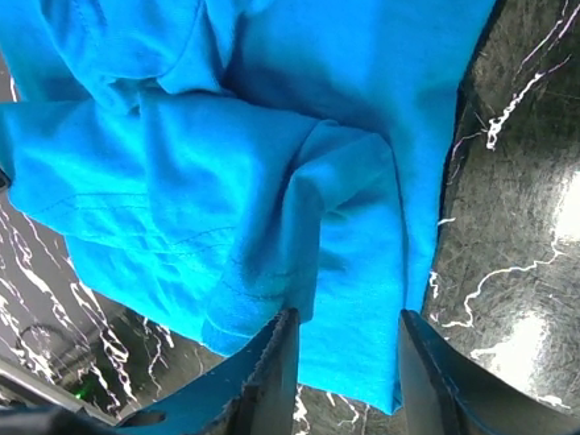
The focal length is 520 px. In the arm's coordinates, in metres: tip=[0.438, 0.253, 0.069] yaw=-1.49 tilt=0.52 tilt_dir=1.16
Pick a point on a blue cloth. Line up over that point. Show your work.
Blue cloth: pixel (230, 131)
Going straight down, the gripper lands at: (404, 241)
Gap right in the picture ≈ -0.045 m
Gap up in the picture ≈ 0.044 m
Picture right, in the arm's axes = (cos(yaw), sin(yaw)) = (cos(-1.49), sin(-1.49)) = (0.081, -0.997)
Picture up, in the arm's axes = (-sin(yaw), cos(yaw)) = (0.997, 0.081)
Move = gap right · picture right + gap up · picture up = -0.045 · (0.081, -0.997) + 0.044 · (0.997, 0.081) = (0.040, 0.048) m
Target = tip + move = (0.438, 0.253) + (0.040, 0.048) = (0.478, 0.301) m
Distance to move = √(0.040² + 0.048²) = 0.062 m
Lined up before moving (within 0.02 m)? 0.062 ≥ 0.02, so no
